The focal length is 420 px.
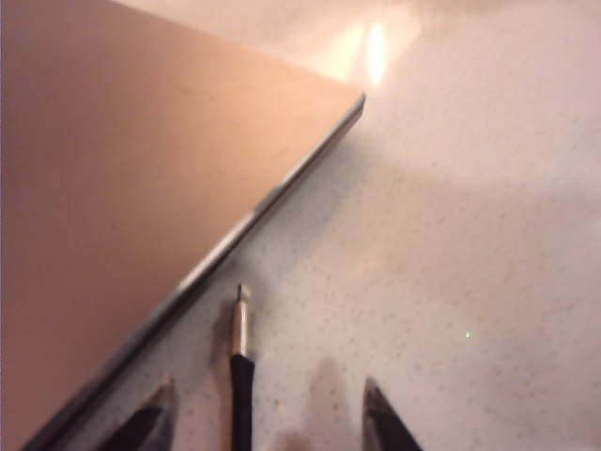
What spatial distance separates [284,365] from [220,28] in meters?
0.231

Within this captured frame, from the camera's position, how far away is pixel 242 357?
135 millimetres

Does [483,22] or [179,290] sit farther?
[483,22]

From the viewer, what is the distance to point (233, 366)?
0.437ft

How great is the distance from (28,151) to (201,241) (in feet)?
0.272

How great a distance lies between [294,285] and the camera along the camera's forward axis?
15.4cm

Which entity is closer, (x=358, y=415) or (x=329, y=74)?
(x=358, y=415)

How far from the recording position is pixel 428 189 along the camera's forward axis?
0.189m

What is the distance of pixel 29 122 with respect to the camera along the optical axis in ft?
0.573

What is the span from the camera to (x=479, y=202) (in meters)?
0.184

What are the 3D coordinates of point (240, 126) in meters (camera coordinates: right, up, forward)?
(-0.028, 0.042, 0.178)

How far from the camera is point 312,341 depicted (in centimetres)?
14.0

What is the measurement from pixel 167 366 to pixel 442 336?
0.089 metres

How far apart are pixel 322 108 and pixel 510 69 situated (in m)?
0.142

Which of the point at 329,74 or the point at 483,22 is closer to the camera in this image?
the point at 329,74

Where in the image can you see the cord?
(241, 399)

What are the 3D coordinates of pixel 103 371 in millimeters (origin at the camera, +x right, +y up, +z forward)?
(-53, -38, 112)

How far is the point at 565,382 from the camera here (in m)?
0.134
